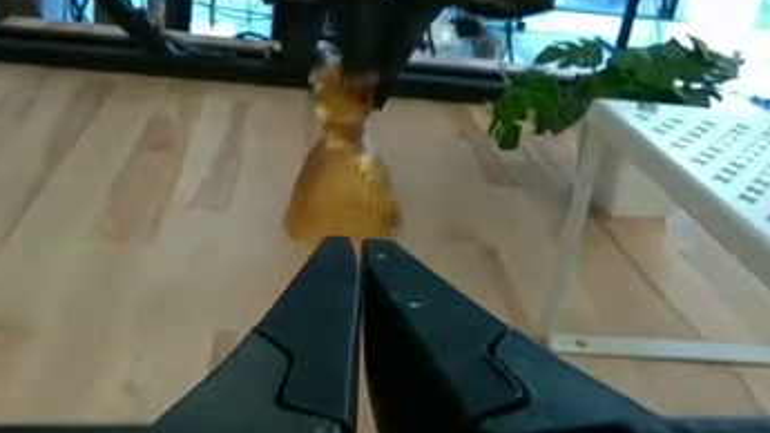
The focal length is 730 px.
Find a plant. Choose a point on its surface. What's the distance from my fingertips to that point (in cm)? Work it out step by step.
Where the fingertips would meet: pixel (376, 278), depth ~ 10.9 cm
Plant: pixel (661, 74), depth ~ 48.6 cm
Ahead = object depth - fingertip depth = 48.6 - 10.9 = 37.7 cm
Right of the fingertips ~ 22.8 cm
Down from the fingertips ~ -7.2 cm
Distance = sqrt(ahead**2 + right**2 + down**2) = sqrt(37.7**2 + 22.8**2 + (-7.2)**2) = 44.6 cm
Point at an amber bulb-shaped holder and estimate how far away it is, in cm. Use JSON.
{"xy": [344, 201], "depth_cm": 42.5}
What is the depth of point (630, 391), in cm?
36.7
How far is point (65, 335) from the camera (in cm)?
36.4
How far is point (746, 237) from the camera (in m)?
0.231
